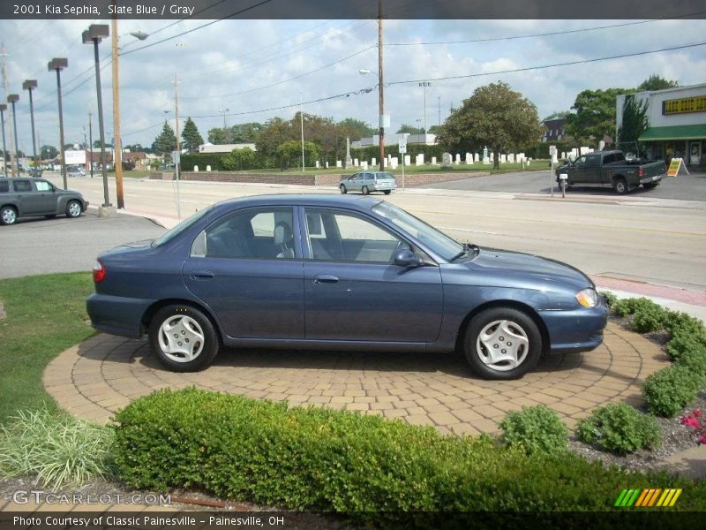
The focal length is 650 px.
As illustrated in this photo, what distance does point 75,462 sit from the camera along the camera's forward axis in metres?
3.91

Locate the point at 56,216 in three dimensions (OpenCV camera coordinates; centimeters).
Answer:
(-1214, -197, 2681)

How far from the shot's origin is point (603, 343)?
257 inches

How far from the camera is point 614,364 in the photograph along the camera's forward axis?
19.3 feet

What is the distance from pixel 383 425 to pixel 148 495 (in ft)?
4.50

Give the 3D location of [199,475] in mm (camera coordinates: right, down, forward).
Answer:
(-850, 1169, 3633)

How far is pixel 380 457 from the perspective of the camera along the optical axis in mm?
3291

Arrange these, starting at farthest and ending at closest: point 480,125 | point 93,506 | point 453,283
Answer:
1. point 480,125
2. point 453,283
3. point 93,506

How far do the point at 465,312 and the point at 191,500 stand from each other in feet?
9.01

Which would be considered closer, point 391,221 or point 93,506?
point 93,506

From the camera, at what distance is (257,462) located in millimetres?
3520

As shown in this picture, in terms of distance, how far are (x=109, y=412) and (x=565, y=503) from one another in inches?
138

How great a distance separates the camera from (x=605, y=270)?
11.4 metres

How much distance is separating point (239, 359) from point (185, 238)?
126 centimetres

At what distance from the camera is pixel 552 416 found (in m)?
4.03

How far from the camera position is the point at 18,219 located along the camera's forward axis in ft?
81.3

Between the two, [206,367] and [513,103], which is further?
[513,103]

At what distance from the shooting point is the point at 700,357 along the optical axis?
5.38m

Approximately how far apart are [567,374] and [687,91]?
41.6 metres

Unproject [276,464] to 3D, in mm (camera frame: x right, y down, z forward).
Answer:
(-405, 1057, 3473)

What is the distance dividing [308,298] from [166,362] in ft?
4.73

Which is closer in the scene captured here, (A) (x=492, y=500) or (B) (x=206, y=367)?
(A) (x=492, y=500)

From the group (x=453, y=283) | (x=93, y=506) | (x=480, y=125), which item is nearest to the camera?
(x=93, y=506)
